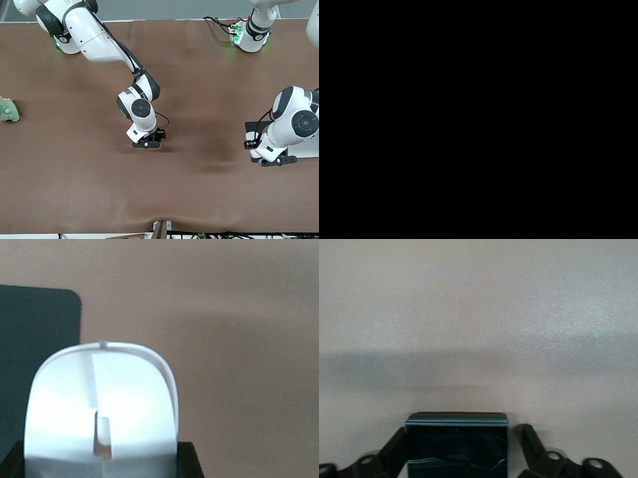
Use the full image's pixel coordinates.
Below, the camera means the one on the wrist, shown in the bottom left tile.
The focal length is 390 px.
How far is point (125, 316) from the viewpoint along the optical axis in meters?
0.298

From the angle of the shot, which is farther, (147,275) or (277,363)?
(277,363)

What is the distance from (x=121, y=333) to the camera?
302 millimetres

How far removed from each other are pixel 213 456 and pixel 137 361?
0.691ft

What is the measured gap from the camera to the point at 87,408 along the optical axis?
5.67 inches

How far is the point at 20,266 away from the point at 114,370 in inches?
7.13

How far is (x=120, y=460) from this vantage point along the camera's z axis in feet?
0.485

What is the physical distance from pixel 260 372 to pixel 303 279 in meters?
0.077

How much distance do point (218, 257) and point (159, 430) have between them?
178 millimetres

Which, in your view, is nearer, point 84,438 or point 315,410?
point 84,438

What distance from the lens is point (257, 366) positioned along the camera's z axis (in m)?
0.313

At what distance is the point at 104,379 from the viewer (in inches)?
5.68

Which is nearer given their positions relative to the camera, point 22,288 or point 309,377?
point 22,288

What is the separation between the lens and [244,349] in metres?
0.309

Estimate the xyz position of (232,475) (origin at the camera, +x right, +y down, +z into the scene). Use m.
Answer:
(0.060, 0.096, 0.340)

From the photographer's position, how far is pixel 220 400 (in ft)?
1.051

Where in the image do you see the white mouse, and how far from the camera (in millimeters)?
(101,411), 145 millimeters

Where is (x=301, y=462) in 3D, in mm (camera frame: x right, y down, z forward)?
(115, 84, 338)
